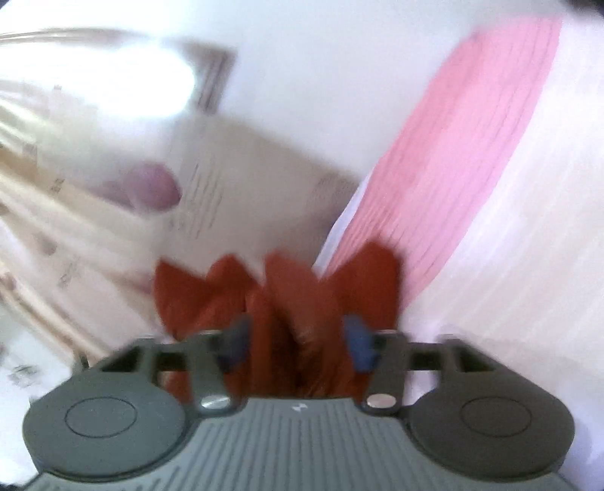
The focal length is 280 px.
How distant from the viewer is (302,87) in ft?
1.146

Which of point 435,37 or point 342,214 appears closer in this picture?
point 435,37

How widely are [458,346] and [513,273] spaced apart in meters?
0.070

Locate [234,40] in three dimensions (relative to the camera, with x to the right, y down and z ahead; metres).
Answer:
(-0.100, -0.311, 0.314)

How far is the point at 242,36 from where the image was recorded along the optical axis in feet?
1.016

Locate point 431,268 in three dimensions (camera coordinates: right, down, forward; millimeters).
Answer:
(95, 9, 195)

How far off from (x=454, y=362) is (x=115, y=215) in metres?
0.628

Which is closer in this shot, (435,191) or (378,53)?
(435,191)

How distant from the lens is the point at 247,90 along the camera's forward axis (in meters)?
0.358

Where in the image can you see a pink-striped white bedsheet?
(452, 151)

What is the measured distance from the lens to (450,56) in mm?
276

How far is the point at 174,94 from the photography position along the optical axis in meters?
0.359

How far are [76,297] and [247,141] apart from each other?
0.844 m

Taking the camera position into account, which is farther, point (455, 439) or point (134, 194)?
point (134, 194)

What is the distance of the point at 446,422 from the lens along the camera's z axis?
0.048m

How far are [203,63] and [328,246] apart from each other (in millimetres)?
369

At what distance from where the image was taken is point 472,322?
132 mm

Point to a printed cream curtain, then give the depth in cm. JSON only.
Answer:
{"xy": [226, 197], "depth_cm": 44.2}

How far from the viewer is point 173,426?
47mm
